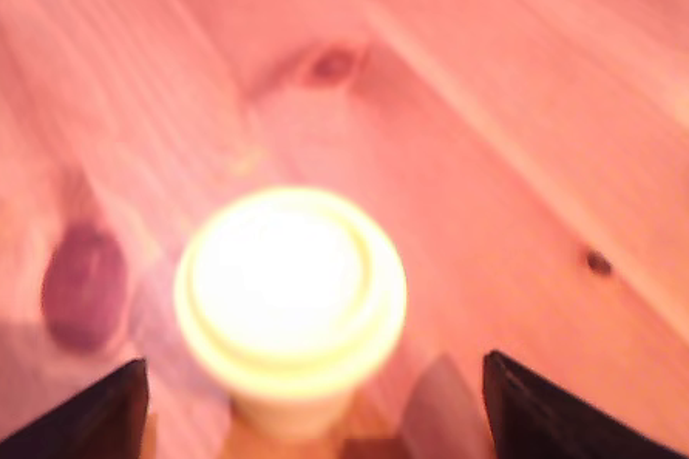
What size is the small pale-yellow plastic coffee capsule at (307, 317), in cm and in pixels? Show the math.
Actual size ≈ 3.5 cm
Edges: (199, 229), (374, 372)
Size in pixels = sqrt((374 - 199)^2 + (372 - 229)^2) = 226 px
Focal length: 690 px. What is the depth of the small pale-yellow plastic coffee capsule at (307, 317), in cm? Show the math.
Depth = focal length * actual size / size in pixels = 690 * 3.5 / 226 = 10.7 cm
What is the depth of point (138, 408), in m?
0.12
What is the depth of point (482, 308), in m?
0.15
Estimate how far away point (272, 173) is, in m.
0.18
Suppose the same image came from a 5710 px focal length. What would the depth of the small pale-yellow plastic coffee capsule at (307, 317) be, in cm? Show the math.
Depth = focal length * actual size / size in pixels = 5710 * 3.5 / 226 = 88.4 cm
